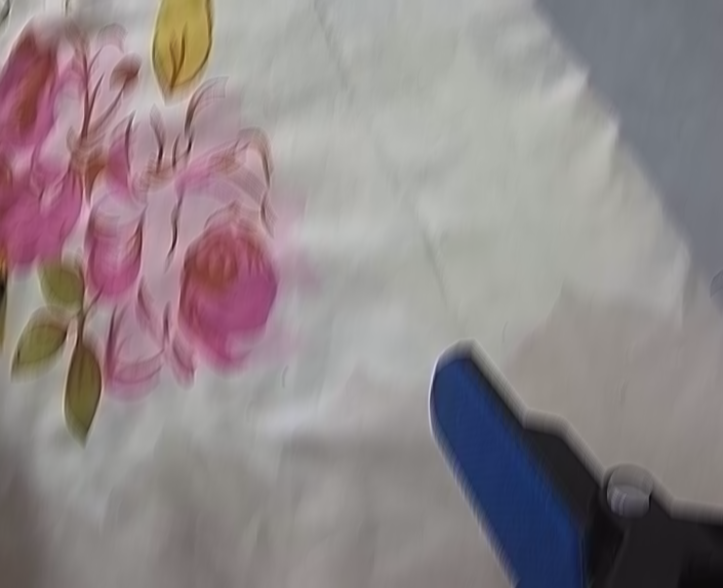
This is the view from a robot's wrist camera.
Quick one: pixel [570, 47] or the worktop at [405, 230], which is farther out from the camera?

pixel [570, 47]

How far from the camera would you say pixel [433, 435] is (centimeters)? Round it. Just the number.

17

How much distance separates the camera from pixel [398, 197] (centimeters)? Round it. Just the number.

18

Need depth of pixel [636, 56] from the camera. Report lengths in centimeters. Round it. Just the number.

49

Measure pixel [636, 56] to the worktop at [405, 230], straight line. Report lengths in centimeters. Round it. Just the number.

43

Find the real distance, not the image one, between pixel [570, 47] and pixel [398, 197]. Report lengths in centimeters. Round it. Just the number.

41

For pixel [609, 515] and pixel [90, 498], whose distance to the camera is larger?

pixel [90, 498]

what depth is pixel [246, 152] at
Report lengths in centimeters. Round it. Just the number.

19

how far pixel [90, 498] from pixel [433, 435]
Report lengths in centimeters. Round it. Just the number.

11

